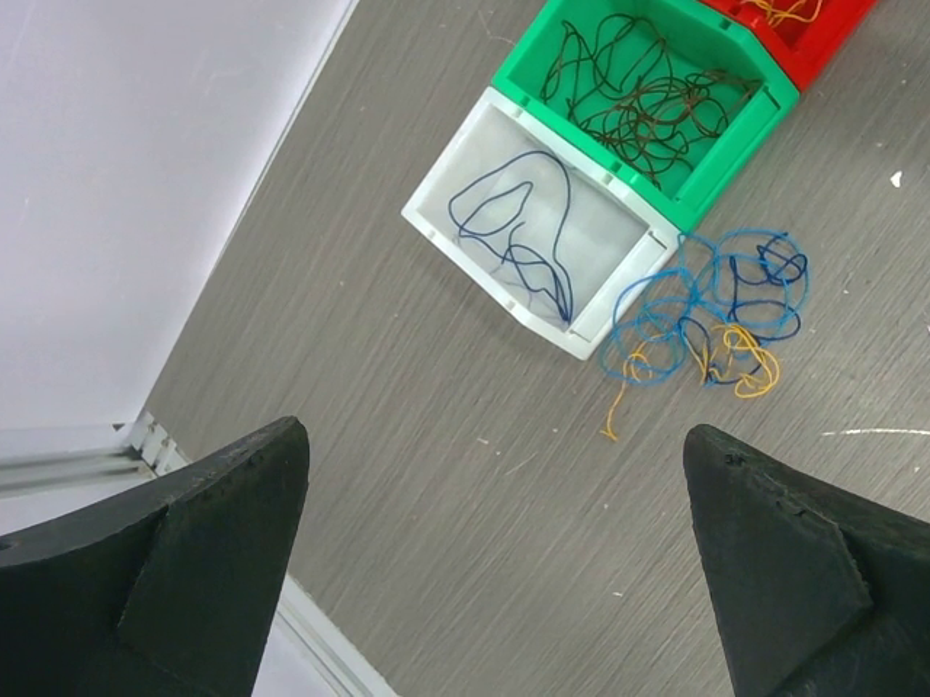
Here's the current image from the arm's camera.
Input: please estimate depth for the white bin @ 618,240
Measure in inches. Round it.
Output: 20
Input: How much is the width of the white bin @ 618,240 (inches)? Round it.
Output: 5
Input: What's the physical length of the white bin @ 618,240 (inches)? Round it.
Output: 7
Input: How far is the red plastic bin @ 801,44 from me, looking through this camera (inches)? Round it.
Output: 16
